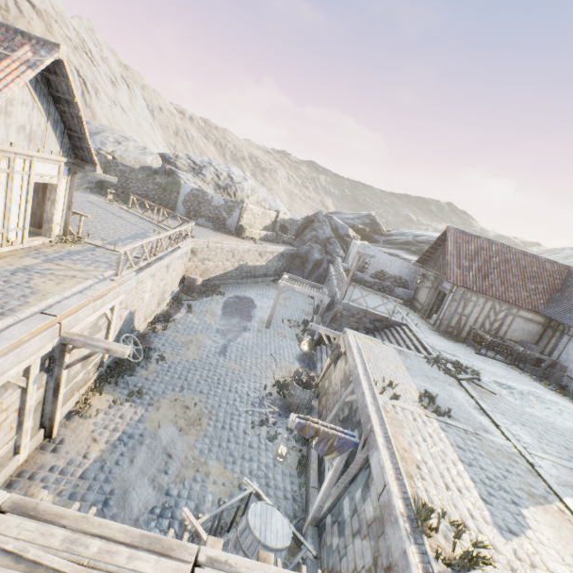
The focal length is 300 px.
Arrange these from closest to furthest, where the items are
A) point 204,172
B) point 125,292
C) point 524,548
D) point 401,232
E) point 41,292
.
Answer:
point 524,548 → point 41,292 → point 125,292 → point 204,172 → point 401,232

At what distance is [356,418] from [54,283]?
9.25 m

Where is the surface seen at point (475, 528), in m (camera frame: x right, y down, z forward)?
(3.20, 4.10, 5.20)

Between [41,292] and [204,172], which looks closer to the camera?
[41,292]

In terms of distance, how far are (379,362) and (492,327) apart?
10733 mm

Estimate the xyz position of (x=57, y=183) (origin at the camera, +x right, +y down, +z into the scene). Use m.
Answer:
(-8.21, -3.69, 10.62)

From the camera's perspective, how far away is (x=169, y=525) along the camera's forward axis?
6.68m

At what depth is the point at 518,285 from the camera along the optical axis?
17.6 metres

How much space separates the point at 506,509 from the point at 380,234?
121ft

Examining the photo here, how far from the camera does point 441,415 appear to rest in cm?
843

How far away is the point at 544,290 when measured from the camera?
57.9 ft

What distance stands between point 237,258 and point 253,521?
20.0 meters

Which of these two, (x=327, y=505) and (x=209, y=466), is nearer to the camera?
(x=327, y=505)

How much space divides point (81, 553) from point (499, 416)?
11.2 meters

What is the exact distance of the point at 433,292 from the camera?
19360mm

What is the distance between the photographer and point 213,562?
3236mm

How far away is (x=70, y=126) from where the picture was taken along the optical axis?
9.90 metres

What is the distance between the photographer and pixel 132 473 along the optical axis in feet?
24.5

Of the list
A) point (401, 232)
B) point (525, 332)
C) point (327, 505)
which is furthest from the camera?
point (401, 232)

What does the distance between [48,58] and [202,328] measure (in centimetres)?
1165

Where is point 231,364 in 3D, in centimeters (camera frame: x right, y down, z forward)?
(-249, 349, 1355)

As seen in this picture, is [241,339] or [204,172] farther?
[204,172]

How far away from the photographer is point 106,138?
28.2 m
